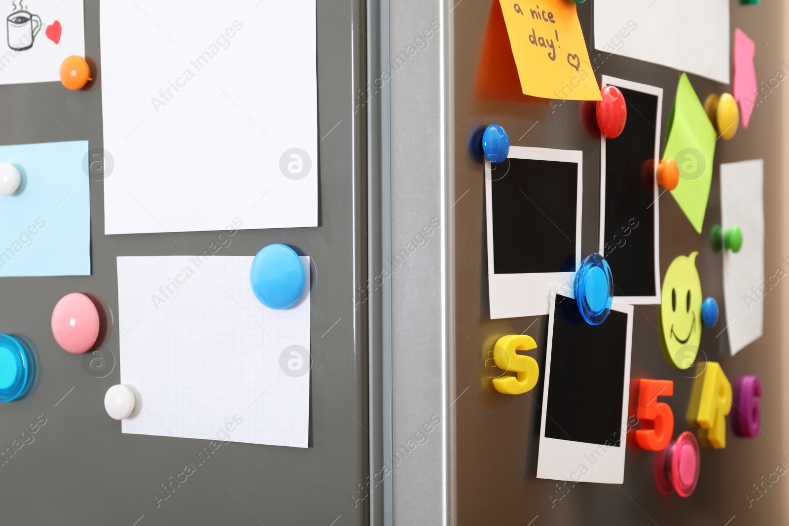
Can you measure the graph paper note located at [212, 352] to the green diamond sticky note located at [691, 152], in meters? 0.338 m or so.
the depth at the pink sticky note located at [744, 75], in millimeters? 700 mm, roughly.
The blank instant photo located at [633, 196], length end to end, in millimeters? Estimated 135 mm.
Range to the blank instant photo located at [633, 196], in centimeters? The blank instant photo located at [633, 196] sits about 58.4 cm away.
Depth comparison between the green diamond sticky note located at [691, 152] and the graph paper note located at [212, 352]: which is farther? The green diamond sticky note, it's more distant.
